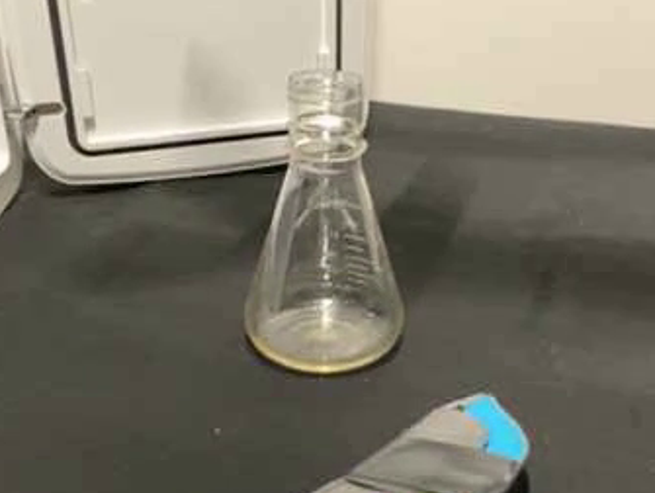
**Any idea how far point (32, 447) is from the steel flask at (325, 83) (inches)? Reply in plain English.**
I can't see the steel flask here.

